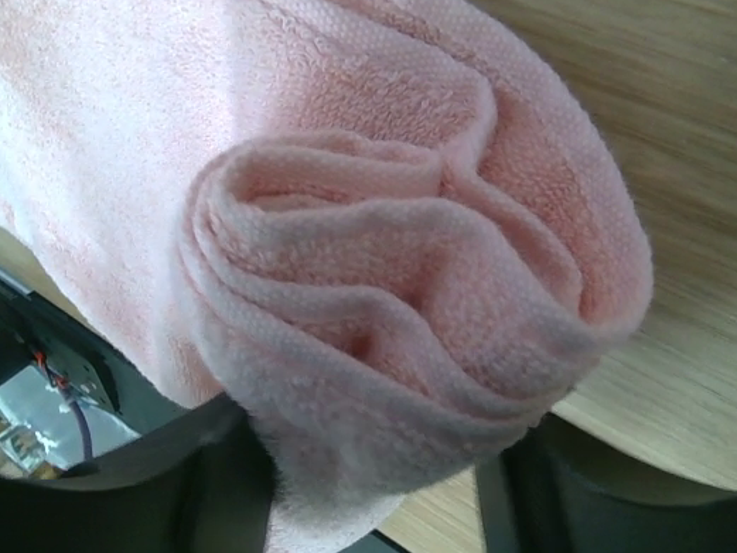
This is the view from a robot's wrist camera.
The point at column 702, row 470 or the point at column 733, row 359, farther from camera? Reply in plain English. -> Depth comparison of the point at column 702, row 470 and the point at column 733, row 359: the farther is the point at column 702, row 470.
The point at column 362, row 514 or the point at column 23, row 333, farther from camera? Reply in plain English. -> Depth comparison of the point at column 362, row 514 and the point at column 23, row 333: the farther is the point at column 23, row 333.
The point at column 328, row 443 or the point at column 443, row 498, farther from camera? Reply in plain English. -> Depth comparison of the point at column 328, row 443 and the point at column 443, row 498: the farther is the point at column 443, row 498.
distance camera the point at column 553, row 130
(Unit: millimetres) Reply in plain English. -> The distance between the lens and the point at column 553, row 130 is 90 millimetres.
how far between the point at column 23, row 333 and the point at column 443, row 498
(Unit: millimetres) Reply in plain English. -> The segment joining the point at column 23, row 333 and the point at column 443, row 498 has a length of 325 millimetres.
Not the pixel distance, the real one: how far is the point at column 328, row 443 from the point at column 702, row 470? (Unit: millimetres) Reply in plain English. -> The actual distance between the point at column 328, row 443 and the point at column 702, row 470 is close to 99 millimetres.
Judging from the image, how far is the point at column 733, row 359 from the point at column 553, row 130? (Unit: millimetres) Reply in plain English. -> A straight line from the point at column 733, row 359 to the point at column 553, row 130 would be 64 millimetres long.
